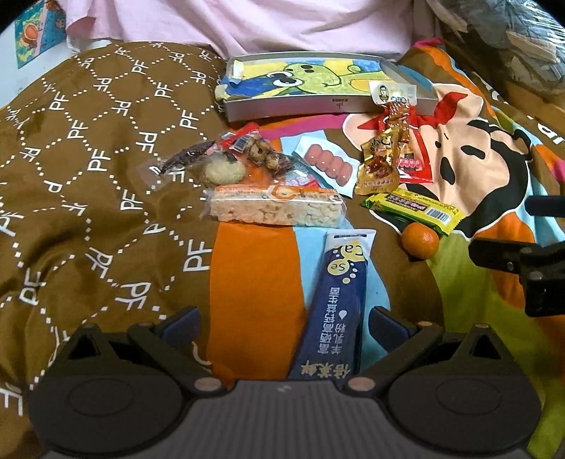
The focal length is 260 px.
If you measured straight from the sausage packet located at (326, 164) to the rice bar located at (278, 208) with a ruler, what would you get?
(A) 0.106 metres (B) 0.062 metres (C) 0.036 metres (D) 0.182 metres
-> A
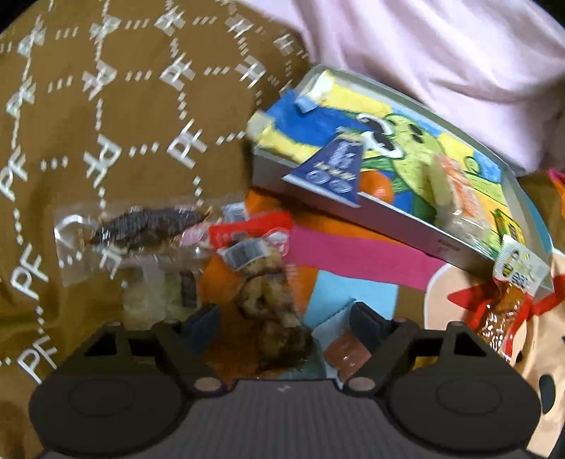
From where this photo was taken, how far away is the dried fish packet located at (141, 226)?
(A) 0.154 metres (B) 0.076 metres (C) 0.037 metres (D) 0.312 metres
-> A
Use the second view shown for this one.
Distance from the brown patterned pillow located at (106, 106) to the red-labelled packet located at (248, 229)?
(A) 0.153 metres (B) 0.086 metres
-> A
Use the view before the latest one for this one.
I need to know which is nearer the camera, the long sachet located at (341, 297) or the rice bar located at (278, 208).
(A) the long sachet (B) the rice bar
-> A
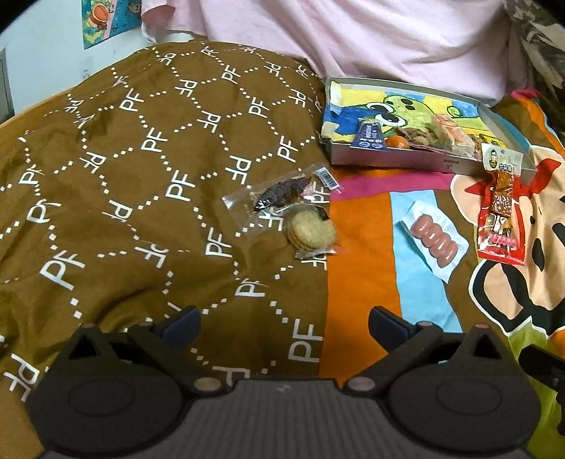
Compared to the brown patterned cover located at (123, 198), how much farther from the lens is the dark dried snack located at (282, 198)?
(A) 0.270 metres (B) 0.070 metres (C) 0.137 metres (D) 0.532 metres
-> B
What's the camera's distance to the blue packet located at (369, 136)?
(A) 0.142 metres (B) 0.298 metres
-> B
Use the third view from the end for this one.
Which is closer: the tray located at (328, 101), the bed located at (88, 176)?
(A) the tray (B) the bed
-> B
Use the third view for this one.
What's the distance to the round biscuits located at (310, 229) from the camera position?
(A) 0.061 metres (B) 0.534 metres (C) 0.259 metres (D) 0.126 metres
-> C
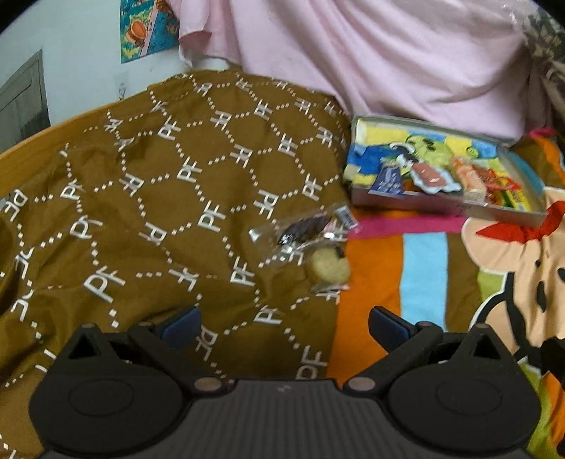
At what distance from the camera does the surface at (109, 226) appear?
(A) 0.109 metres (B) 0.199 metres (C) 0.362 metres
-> B
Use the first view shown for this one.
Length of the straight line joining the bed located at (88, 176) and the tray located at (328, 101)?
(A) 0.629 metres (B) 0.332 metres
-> B
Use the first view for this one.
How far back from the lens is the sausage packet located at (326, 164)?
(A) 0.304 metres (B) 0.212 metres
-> A
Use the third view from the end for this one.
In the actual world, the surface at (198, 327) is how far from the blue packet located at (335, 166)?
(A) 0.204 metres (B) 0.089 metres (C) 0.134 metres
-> C
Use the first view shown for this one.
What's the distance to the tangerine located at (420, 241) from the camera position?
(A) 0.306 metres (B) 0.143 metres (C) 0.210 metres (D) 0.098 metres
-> C
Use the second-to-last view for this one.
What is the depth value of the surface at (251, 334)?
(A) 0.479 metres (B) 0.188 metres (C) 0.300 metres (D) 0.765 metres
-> B
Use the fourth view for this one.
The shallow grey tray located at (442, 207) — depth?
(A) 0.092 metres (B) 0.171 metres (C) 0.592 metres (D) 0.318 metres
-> D
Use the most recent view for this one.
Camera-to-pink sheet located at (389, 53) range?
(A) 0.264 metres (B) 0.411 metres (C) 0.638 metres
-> B
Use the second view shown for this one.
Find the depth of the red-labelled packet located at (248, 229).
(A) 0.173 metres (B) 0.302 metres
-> A
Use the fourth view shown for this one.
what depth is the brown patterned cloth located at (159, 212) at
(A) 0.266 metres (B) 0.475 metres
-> A
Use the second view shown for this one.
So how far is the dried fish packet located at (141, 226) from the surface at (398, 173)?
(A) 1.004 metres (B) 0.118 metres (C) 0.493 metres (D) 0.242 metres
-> D
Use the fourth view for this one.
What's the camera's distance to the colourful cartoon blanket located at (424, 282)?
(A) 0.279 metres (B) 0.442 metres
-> A
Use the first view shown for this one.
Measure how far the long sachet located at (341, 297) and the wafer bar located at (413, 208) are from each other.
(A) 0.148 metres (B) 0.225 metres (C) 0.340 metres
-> A
